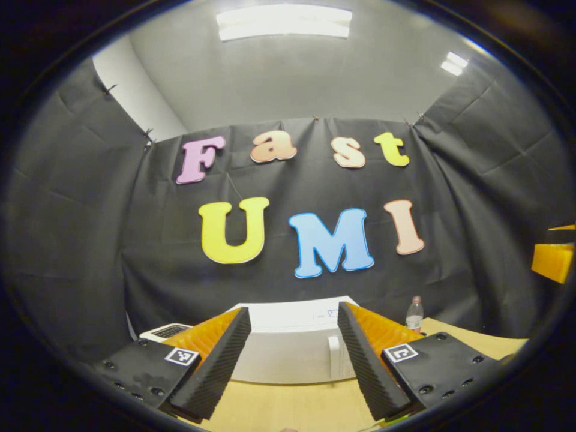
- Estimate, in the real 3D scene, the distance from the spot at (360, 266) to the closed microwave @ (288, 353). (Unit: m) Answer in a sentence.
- It comes to 0.550 m.
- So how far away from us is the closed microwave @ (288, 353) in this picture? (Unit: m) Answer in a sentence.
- That's 0.353 m.
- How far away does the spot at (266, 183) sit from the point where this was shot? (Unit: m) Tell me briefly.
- About 0.942 m.
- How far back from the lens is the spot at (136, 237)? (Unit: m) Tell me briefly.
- 0.762 m from the camera.
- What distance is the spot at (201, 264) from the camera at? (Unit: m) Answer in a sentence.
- Its depth is about 0.771 m.
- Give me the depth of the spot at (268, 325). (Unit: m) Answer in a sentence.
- Its depth is about 0.408 m.
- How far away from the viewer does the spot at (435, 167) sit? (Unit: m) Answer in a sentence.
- I'd estimate 0.894 m.
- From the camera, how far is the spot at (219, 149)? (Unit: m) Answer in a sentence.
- It's roughly 1.061 m from the lens.
